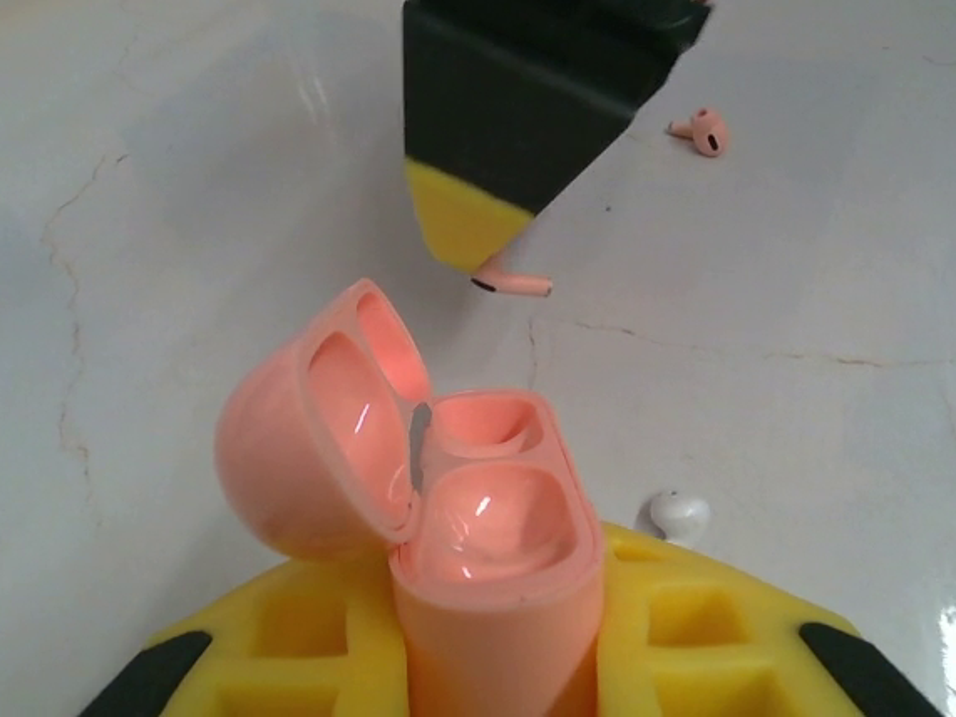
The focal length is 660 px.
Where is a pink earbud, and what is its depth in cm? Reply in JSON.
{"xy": [707, 129], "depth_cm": 30.4}
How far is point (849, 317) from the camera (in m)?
0.234
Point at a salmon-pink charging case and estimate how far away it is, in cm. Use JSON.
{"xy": [496, 548], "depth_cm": 6.9}
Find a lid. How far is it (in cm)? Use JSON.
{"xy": [313, 428], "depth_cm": 5.6}
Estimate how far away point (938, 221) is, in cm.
26.6
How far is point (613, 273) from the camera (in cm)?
25.9
